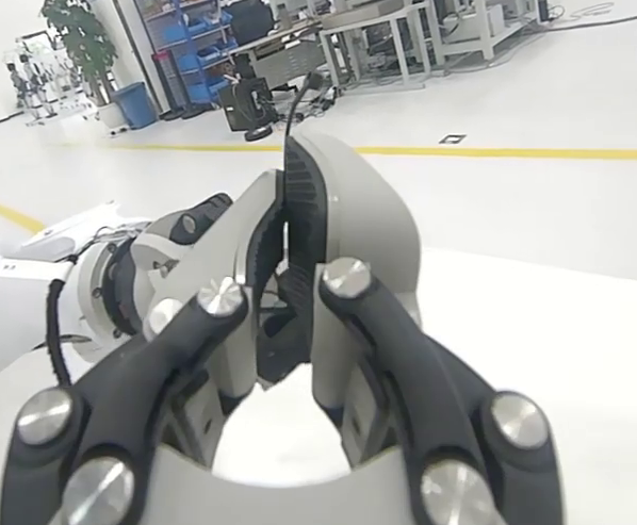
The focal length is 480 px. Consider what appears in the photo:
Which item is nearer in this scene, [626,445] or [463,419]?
[463,419]

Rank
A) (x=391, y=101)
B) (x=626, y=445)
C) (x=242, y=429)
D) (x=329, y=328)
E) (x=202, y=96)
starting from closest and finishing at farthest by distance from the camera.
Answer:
(x=329, y=328), (x=626, y=445), (x=242, y=429), (x=391, y=101), (x=202, y=96)

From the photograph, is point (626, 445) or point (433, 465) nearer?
point (433, 465)

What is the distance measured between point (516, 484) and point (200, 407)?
5.0cm

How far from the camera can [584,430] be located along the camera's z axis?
1.344 feet

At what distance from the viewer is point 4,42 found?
5.794 metres

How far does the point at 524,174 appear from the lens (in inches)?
80.36

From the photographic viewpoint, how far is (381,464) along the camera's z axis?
7.3cm

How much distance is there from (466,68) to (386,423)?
12.793ft

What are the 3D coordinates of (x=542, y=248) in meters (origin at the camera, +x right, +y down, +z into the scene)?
(0.730, -0.067, 1.638)

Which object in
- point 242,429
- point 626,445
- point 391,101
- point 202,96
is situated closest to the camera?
point 626,445

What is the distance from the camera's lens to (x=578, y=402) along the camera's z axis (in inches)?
16.91

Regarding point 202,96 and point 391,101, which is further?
point 202,96

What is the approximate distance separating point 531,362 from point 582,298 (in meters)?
0.105

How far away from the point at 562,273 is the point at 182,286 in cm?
55.0

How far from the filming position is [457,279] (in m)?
0.601

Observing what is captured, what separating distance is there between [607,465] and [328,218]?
0.370 m

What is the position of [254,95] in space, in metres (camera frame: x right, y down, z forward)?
(-0.530, -1.372, 3.643)

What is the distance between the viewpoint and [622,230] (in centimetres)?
159.4

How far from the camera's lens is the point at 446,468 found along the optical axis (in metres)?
0.070

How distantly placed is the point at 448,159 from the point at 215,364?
2.430 meters

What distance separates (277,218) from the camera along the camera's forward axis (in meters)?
0.118

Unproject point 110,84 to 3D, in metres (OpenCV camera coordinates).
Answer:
(-2.176, -1.853, 4.513)
